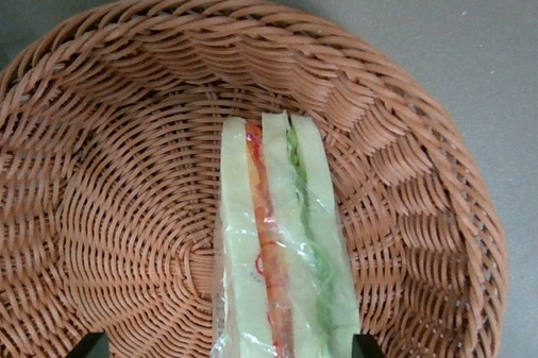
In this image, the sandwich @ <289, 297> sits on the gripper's right.
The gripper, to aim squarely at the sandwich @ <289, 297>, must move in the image up.
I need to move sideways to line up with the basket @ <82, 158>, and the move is 9.7 centimetres to the left.
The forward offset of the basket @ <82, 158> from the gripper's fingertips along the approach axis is 9.8 centimetres.
